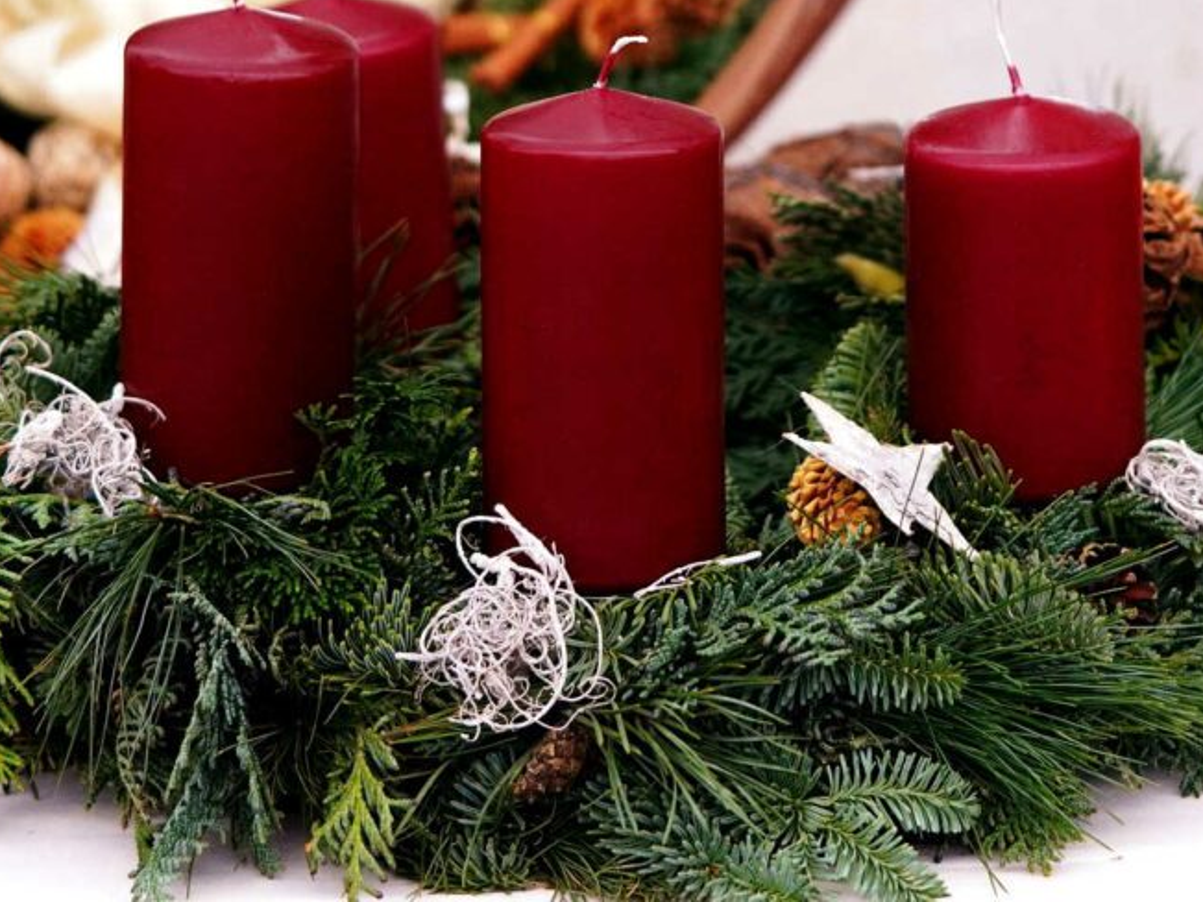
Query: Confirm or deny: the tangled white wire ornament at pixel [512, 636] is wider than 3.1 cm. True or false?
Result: True.
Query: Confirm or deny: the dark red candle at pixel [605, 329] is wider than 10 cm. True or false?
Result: False.
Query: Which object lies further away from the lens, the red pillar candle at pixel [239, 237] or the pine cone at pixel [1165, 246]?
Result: The pine cone is further away.
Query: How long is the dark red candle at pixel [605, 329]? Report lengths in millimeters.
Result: It's 140 mm long.
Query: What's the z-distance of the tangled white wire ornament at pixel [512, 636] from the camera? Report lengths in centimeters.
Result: About 89.1 cm from the camera.
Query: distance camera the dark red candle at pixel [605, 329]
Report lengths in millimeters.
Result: Roughly 906 mm from the viewpoint.
